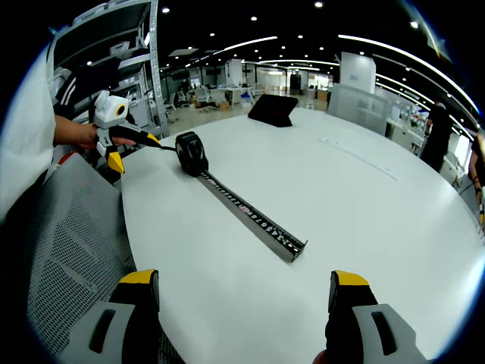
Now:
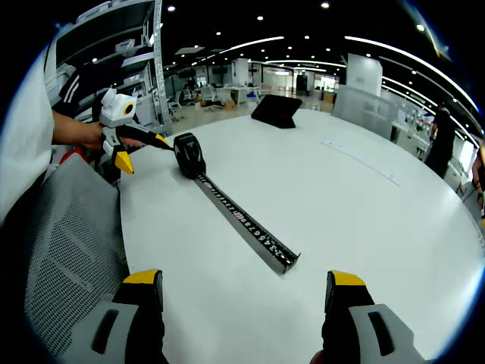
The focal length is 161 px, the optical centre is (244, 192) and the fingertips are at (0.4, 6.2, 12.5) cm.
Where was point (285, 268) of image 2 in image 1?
[293, 255]
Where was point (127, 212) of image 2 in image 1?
[129, 211]
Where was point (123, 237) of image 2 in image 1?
[127, 236]
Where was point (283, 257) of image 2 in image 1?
[291, 245]
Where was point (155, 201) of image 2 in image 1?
[156, 199]
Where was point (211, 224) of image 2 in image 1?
[214, 219]
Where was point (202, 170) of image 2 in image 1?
[205, 167]
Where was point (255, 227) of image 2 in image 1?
[261, 219]
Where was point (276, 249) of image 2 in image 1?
[284, 238]
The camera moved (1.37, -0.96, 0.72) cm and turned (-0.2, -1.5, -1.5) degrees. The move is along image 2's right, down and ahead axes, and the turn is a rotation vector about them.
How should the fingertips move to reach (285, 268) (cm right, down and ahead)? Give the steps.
Match in image 1: (293, 255)
Lens distortion: small
With the camera's turn undone = (293, 255) rotated by (0.2, 1.5, 1.5) degrees = (296, 256)
Shift in y = 256 − 268 = -12 px
Pixels from centre = 256 − 192 = 64 px
Depth = (focal length × move down − pixels from centre × move ahead) / shift = (161 × (-0.96) − 64 × 0.72) / (-12) = (-154.56 − 46.08) / (-12) = -200.64 / (-12) = 16.7 cm
Right of the camera ≈ 4.8 cm
Down from the camera ≈ 8.6 cm
From the fingertips = (right, down, depth) − fingertips = (4.8, 8.6, 16.7) − (0.4, 6.2, 12.5) = (4.4, 2.4, 4.2) cm
Would closing now pinch that exact spot? no
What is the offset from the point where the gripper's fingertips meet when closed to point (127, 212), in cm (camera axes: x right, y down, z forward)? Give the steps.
Match in image 1: (129, 211)
Lens distortion: too large to triangulate
Depth by eye ≈ 24.8 cm
Right of the camera ≈ -22.4 cm
Down from the camera ≈ 3.8 cm
From the fingertips = (right, down, depth) − fingertips = (-22.4, 3.8, 24.8) − (0.4, 6.2, 12.5) = (-22.8, -2.4, 12.3) cm
Would closing now pinch that exact spot? no
